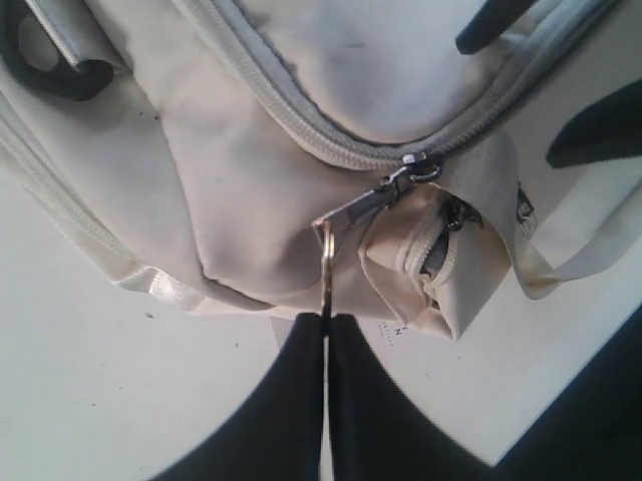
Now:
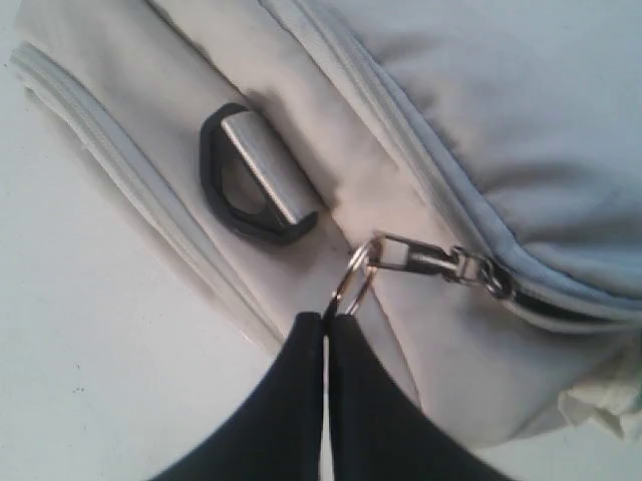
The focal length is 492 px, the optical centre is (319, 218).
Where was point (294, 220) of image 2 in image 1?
[74, 62]
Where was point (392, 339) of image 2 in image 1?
[179, 186]
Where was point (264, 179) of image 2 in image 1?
[48, 23]
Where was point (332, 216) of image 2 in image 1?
[135, 79]
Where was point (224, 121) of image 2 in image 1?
out of view
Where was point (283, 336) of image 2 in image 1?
[69, 185]
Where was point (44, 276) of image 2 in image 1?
out of view
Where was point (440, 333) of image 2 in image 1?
[218, 171]
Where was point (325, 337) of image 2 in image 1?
on the gripper
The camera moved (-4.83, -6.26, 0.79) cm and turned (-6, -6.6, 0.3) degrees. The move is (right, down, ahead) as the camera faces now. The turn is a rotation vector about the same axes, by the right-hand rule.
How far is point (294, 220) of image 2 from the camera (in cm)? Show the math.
Match in image 1: (74, 62)
Lens distortion: small
Corrected for the turn = (74, 62) rotated by (6, 6.6, -0.3) degrees = (132, 14)
Disparity in y = 14 - 220 = -206 px
Pixels from centre = 14 - 218 = -204 px
Depth = (focal length × move down - pixels from centre × move ahead) / disparity = (492 × (-6.26) - (-204) × 0.79) / (-206) = (-3079.92 - (-161.16)) / (-206) = -2918.76 / (-206) = 14.2 cm
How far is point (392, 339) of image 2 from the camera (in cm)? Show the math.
Match in image 1: (179, 186)
Lens distortion: small
Corrected for the turn = (179, 186) rotated by (6, 6.6, -0.3) degrees = (237, 136)
Disparity in y = 136 - 339 = -203 px
Pixels from centre = 136 - 218 = -82 px
Depth = (focal length × move down - pixels from centre × move ahead) / disparity = (492 × (-6.26) - (-82) × 0.79) / (-203) = (-3079.92 - (-64.78)) / (-203) = -3015.14 / (-203) = 14.9 cm
